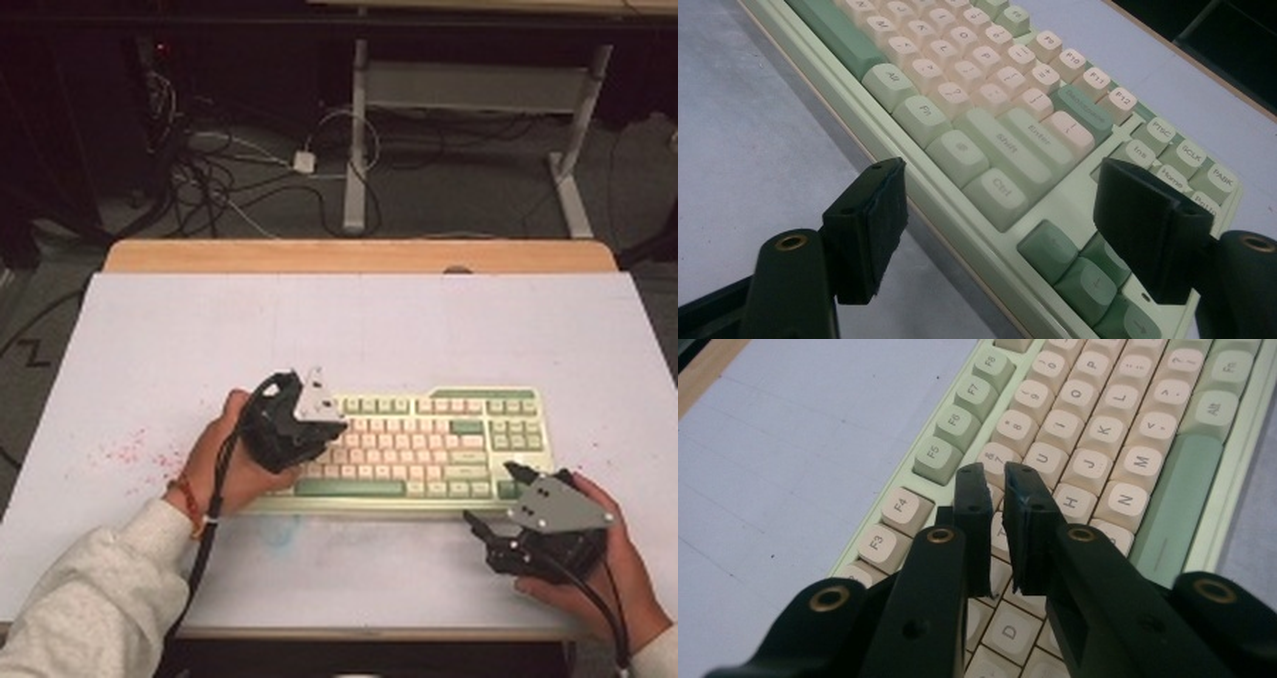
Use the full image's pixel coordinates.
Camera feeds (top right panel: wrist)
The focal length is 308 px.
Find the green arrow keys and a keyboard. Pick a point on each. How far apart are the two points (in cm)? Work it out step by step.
Green arrow keys: pixel (1081, 276), depth ≈ 10.8 cm
Keyboard: pixel (961, 69), depth ≈ 15.5 cm
Gap across the image ≈ 9.9 cm
Depth gap = 15.5 − 10.8 = 4.7 cm
Distance = √(gap across the image² + depth gap²) = √(9.9² + 4.7²) = 11.0 cm
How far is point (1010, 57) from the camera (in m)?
0.172
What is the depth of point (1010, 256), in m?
0.113
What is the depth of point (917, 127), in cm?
12.9
